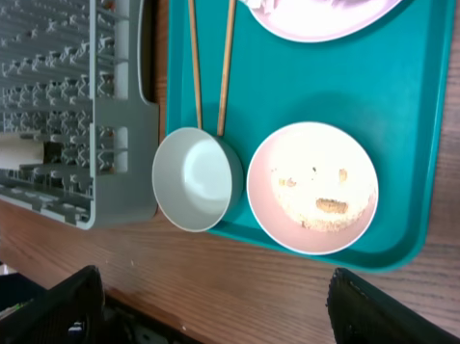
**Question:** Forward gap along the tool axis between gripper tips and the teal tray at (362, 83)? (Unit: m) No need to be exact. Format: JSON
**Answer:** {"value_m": 0.23}

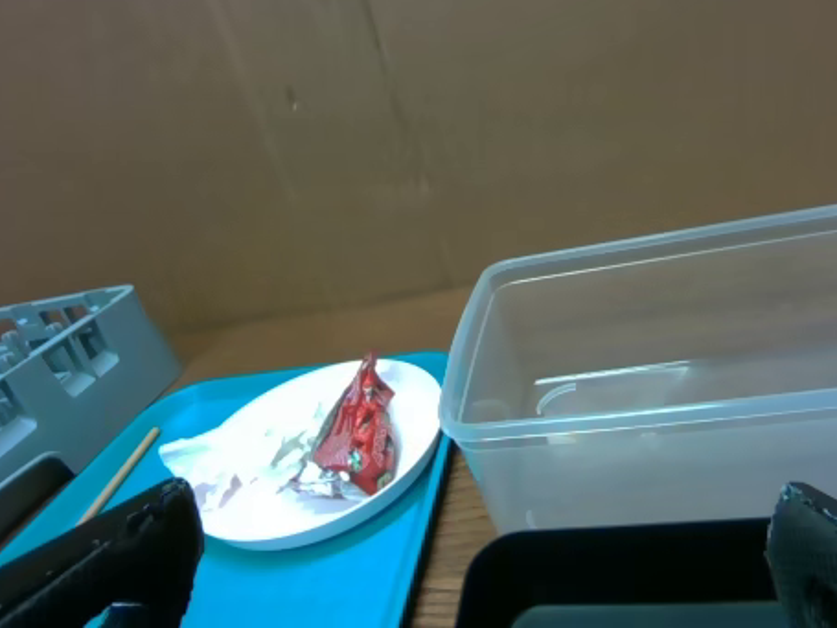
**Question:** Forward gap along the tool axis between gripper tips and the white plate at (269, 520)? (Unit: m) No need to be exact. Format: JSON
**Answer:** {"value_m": 0.21}

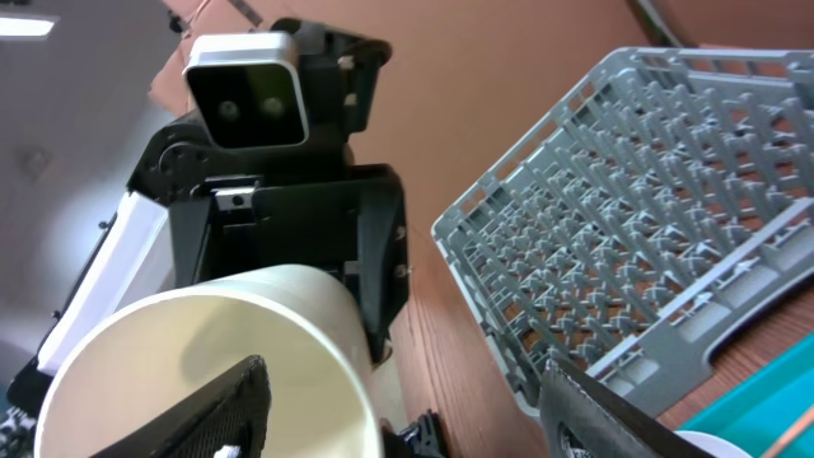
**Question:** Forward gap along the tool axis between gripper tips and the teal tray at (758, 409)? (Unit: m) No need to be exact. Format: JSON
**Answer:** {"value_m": 0.20}

